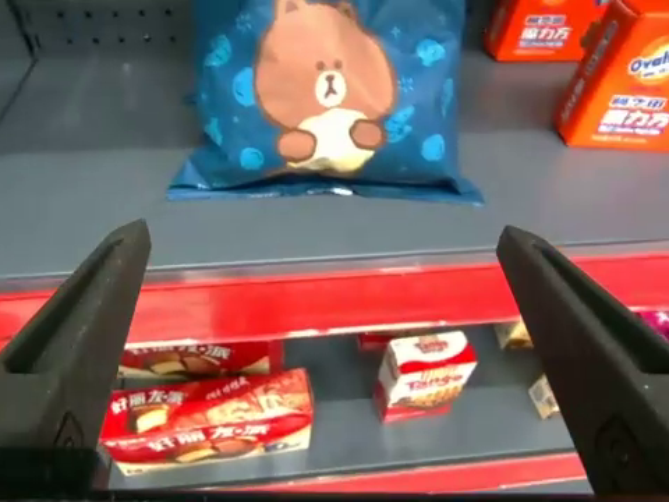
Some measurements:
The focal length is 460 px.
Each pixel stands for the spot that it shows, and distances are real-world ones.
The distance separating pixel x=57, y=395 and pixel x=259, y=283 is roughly 185 mm.
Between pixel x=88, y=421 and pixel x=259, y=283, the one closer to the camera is pixel x=88, y=421.
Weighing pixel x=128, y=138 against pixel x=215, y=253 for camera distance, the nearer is pixel x=215, y=253.
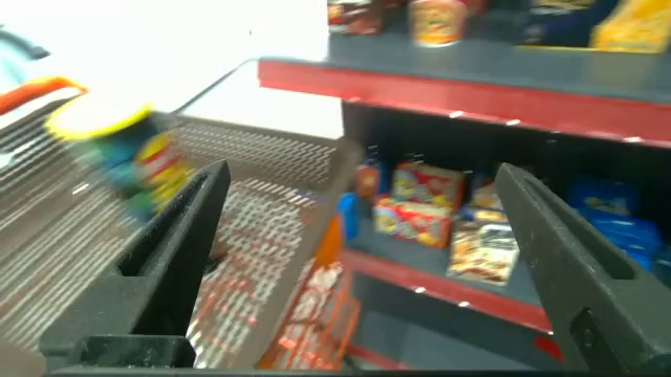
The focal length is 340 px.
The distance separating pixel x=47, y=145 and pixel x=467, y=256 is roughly 648 mm.
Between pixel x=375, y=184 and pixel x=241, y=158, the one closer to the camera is pixel x=241, y=158.
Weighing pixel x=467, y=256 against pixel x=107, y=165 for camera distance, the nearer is pixel x=107, y=165.
